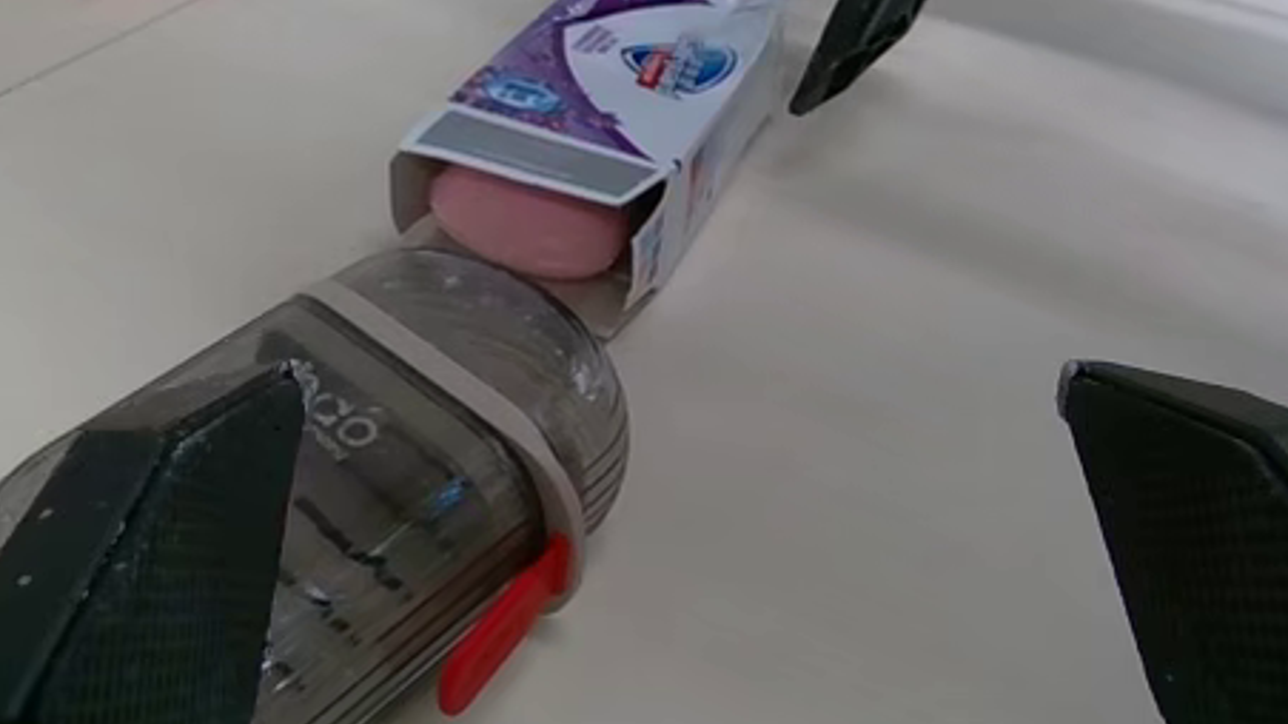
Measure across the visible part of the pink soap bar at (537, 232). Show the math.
Actual size ≈ 4.7 cm
Opposite edges: (430, 204), (620, 255)
Size in the image = sqrt((620 - 430)^2 + (255 - 204)^2) = 197 px
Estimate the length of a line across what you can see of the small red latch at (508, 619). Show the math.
Actual size ≈ 3.4 cm
Opposite edges: (439, 705), (568, 545)
Size in the image = sqrt((568 - 439)^2 + (705 - 545)^2) = 206 px
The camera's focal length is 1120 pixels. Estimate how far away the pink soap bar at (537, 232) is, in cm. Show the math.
Distance from the camera = focal length * actual size / size in the image = 1120 * 4.7 / 197 = 26.7 cm
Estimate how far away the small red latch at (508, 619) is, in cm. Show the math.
Distance from the camera = focal length * actual size / size in the image = 1120 * 3.4 / 206 = 18.5 cm
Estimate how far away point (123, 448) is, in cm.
7.5
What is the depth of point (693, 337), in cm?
27.8
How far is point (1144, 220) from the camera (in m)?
0.334
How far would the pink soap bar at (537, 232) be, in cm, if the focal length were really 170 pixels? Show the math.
Distance from the camera = focal length * actual size / size in the image = 170 * 4.7 / 197 = 4.1 cm
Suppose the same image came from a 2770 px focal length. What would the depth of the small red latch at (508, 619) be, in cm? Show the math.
Distance from the camera = focal length * actual size / size in the image = 2770 * 3.4 / 206 = 45.7 cm
